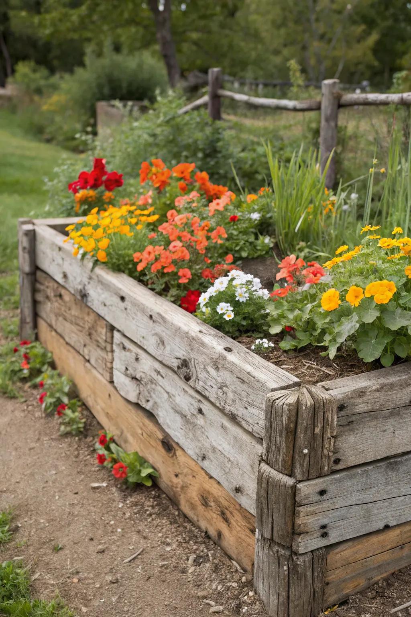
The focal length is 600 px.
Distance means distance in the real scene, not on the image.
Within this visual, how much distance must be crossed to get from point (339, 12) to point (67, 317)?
2307 cm

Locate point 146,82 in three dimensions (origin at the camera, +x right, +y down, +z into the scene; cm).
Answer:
(-125, -475, 1266)

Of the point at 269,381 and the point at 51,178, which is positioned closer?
the point at 269,381

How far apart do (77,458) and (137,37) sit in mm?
18047

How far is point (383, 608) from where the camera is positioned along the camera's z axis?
6.62 ft

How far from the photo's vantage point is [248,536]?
211cm

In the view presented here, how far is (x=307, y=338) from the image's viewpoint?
2.24m

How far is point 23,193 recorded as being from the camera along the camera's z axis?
877cm

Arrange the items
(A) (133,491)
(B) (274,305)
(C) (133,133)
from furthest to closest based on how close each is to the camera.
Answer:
(C) (133,133) > (A) (133,491) > (B) (274,305)

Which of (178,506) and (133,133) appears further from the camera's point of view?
(133,133)

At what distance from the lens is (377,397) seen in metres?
1.86

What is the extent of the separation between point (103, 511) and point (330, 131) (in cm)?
356

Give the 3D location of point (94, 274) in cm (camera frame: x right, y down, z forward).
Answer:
(-59, -18, 317)

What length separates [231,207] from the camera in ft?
11.1

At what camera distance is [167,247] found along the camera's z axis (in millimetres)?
3152

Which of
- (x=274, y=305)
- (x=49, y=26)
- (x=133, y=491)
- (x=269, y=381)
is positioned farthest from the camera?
(x=49, y=26)

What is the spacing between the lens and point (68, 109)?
14602 mm

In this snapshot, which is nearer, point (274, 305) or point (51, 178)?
point (274, 305)

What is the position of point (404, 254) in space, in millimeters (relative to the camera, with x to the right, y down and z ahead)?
(683, -186, 2061)

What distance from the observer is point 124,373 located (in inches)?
114

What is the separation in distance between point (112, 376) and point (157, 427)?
1.63ft

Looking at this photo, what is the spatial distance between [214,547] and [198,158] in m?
3.62

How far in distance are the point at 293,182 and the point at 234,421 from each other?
5.26ft
